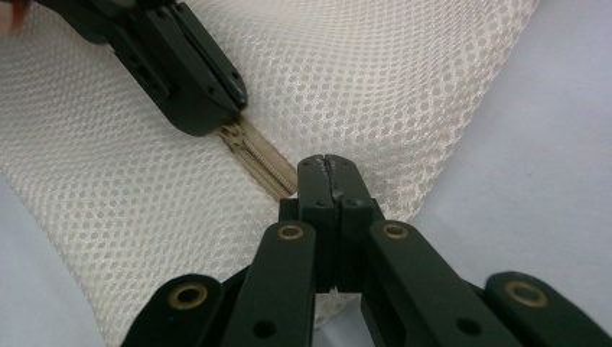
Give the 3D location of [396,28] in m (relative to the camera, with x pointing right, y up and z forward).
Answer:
(0.039, 0.062, 0.134)

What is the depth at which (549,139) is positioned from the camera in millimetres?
114

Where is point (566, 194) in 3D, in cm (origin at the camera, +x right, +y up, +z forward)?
(8.8, -0.7, 10.4)

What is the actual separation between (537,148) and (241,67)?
115mm

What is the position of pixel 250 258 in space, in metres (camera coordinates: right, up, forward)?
(-0.016, -0.025, 0.093)

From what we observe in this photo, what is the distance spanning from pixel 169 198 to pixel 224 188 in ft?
0.066

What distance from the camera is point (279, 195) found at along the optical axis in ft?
0.330

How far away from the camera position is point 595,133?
0.113 meters

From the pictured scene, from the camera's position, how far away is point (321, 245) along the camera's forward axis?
0.242 feet

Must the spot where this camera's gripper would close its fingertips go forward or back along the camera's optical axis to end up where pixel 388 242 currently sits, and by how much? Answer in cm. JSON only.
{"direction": "back", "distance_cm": 4.9}

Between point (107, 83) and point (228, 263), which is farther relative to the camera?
point (107, 83)

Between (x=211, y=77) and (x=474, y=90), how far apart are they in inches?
3.48

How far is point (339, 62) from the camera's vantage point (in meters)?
0.115

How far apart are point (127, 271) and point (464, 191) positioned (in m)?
0.115

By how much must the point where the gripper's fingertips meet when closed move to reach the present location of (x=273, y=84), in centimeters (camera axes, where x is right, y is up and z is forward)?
(-2.1, 4.0, 0.6)

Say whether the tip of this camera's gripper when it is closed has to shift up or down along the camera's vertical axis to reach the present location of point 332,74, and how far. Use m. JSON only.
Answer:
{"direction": "up", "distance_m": 0.044}

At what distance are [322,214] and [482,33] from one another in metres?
0.087

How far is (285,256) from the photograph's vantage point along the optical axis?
0.197ft

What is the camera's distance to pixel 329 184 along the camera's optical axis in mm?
83

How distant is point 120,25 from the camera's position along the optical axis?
0.096 meters

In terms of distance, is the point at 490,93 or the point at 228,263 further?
the point at 490,93

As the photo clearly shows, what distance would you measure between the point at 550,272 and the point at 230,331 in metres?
0.099

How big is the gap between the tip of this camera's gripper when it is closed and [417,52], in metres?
0.061

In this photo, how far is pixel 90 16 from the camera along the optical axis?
0.093m
